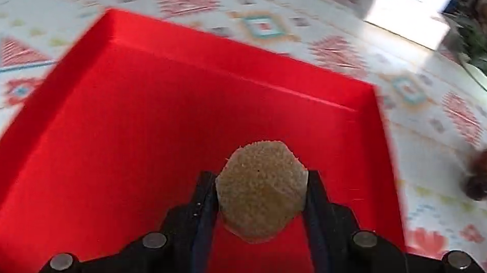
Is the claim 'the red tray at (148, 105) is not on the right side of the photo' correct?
Yes.
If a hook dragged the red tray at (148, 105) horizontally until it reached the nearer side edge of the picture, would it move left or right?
Left.
